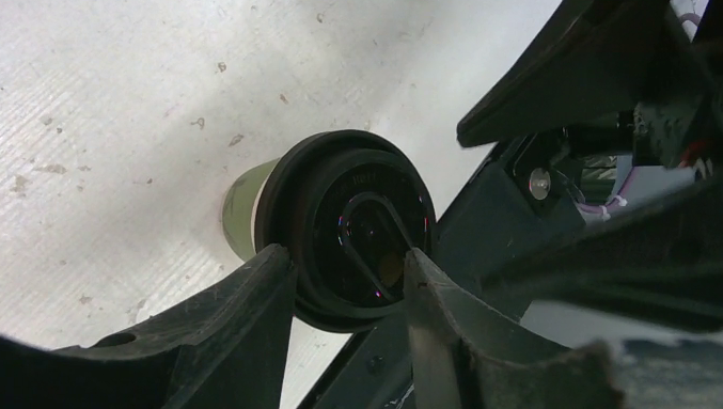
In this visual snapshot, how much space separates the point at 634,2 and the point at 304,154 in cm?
13.0

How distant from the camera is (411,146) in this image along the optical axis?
35.9 cm

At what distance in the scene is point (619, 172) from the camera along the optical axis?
0.51 m

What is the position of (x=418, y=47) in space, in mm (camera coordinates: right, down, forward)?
(44, -122, 358)

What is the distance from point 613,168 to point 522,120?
359mm

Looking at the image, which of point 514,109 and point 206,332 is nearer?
point 206,332

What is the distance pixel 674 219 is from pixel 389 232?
10.4 cm

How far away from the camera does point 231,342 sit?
0.273ft

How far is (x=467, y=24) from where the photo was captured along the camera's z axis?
0.38 m

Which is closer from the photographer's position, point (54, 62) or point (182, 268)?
point (54, 62)

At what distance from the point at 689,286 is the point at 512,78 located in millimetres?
98

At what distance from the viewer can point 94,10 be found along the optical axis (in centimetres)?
24.4

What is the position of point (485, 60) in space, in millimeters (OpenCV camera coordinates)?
(107, -124, 396)

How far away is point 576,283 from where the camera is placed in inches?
6.06

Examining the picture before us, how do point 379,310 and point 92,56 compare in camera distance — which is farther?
point 92,56

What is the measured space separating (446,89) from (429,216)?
0.20 metres

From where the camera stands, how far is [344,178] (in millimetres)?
185

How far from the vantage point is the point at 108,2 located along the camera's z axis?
247mm

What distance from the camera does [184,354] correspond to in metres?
0.07

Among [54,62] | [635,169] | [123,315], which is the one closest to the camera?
[54,62]

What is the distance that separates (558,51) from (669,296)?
0.09 meters

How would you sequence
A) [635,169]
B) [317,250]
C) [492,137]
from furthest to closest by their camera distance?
[635,169] > [492,137] > [317,250]

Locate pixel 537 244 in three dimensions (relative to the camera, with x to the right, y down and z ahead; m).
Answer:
(0.168, 0.038, 0.441)
